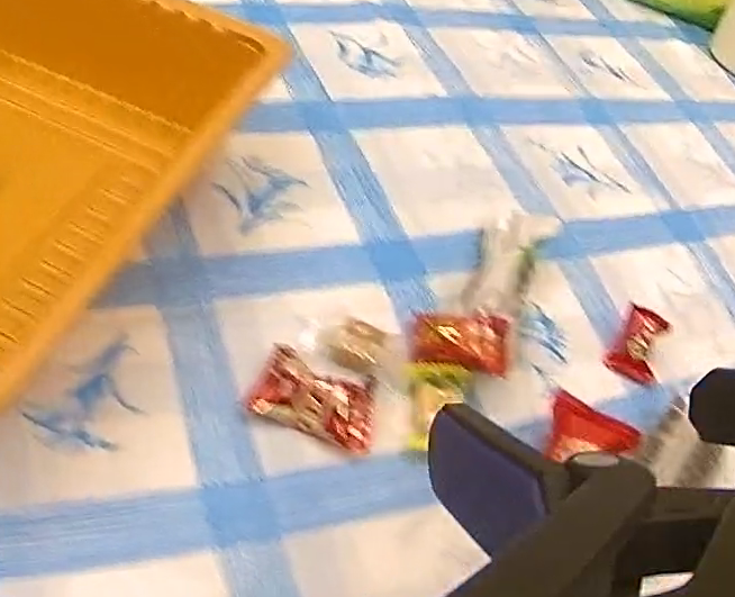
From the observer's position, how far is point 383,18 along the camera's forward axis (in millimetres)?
604

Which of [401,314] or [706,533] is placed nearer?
[706,533]

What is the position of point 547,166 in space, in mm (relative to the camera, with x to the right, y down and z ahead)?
(119, -82, 536)

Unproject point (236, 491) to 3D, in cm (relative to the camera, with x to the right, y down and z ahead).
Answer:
(-5.1, 7.9, 33.1)

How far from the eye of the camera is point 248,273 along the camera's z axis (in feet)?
1.33

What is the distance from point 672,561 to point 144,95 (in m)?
0.42

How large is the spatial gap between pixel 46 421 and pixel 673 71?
59.9 centimetres

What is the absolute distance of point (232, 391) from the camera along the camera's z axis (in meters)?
0.36

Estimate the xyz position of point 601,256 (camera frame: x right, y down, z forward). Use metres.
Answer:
(0.142, -0.022, 0.492)

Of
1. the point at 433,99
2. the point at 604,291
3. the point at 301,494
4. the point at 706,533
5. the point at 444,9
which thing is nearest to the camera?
the point at 706,533

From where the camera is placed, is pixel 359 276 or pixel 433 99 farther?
pixel 433 99

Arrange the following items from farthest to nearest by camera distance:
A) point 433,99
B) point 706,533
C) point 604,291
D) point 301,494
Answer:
point 433,99
point 604,291
point 301,494
point 706,533

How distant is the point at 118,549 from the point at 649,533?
0.25 metres

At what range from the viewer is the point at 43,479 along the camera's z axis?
0.31 metres

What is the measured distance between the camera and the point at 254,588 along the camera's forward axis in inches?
12.07

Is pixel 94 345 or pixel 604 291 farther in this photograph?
pixel 604 291

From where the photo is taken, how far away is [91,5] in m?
0.43

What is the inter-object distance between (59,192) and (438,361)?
8.15 inches

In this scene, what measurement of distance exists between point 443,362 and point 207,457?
119mm

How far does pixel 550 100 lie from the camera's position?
0.59 m

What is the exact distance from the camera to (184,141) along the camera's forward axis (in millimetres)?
453

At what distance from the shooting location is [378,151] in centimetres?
49.6
